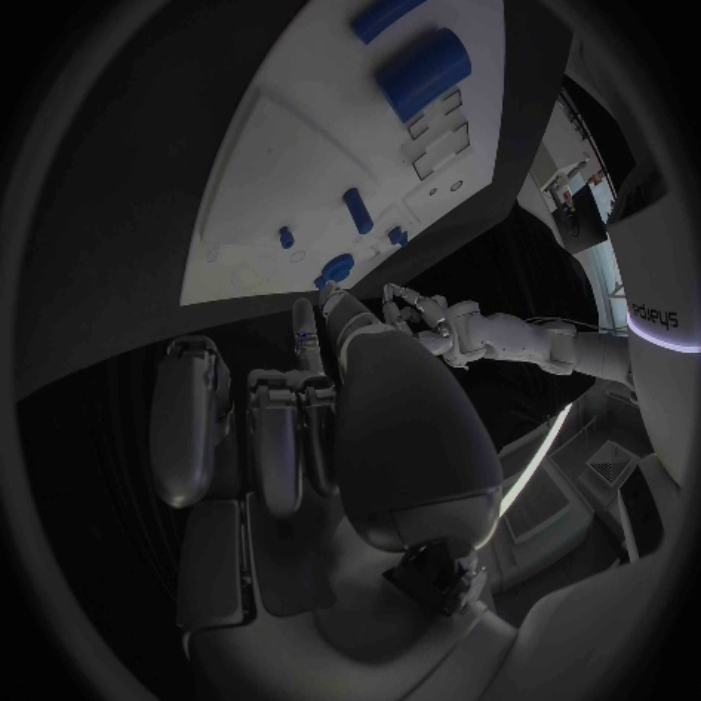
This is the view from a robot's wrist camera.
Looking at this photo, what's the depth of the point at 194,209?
11.2 centimeters

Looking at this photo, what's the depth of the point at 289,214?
15.7 centimeters

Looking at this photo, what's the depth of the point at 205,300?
21.0 centimeters

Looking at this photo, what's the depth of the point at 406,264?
57.1 centimeters

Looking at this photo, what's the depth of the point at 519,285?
103.2 centimeters

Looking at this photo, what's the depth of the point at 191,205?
10.7 centimeters

